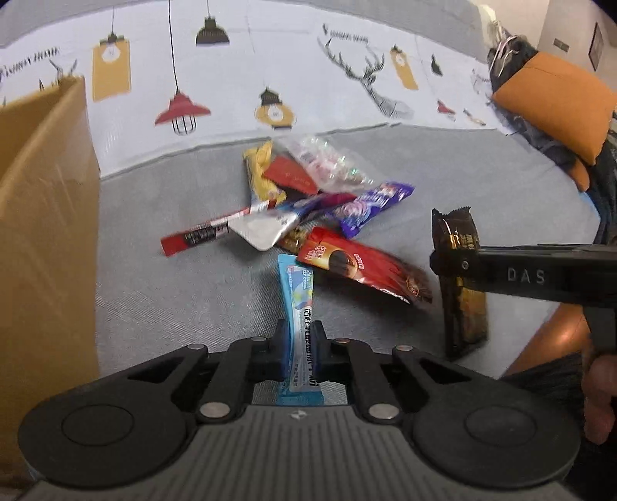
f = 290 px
**Say the depth of the spot at pixel (236, 176).**
30.7 cm.

**How far does the spot at pixel (535, 285) sit from the spot at pixel (156, 385)?**
18.0 cm.

**Tell me the distance from the camera to the spot at pixel (407, 314).**
21.9 cm.

